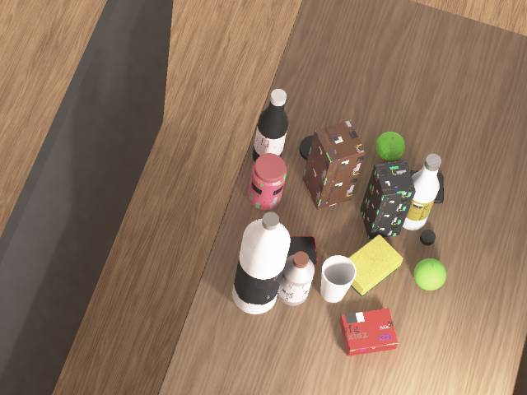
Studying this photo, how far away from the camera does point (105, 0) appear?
14.421 feet

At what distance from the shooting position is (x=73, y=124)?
301.2 cm

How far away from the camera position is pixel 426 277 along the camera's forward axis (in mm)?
3062

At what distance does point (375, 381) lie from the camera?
299.9cm

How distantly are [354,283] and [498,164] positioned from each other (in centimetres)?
44.2

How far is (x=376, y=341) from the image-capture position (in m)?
3.009

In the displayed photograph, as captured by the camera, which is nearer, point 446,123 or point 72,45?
point 446,123

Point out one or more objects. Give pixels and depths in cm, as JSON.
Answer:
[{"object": "bottle", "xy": [272, 127], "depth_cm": 308.0}]

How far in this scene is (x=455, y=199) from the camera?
3.218 metres

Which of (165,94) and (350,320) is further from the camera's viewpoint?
(165,94)

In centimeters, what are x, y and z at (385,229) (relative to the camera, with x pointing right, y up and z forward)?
(24.6, -6.4, 312.5)

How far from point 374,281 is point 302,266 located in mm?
190

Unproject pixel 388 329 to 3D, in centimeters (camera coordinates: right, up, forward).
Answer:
(24.3, -25.8, 302.4)

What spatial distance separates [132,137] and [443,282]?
1.020 meters

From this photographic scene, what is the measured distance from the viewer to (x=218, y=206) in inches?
161.59

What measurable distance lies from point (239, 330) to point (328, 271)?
210mm

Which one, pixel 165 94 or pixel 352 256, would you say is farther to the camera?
pixel 165 94

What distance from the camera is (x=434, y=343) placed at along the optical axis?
3051mm
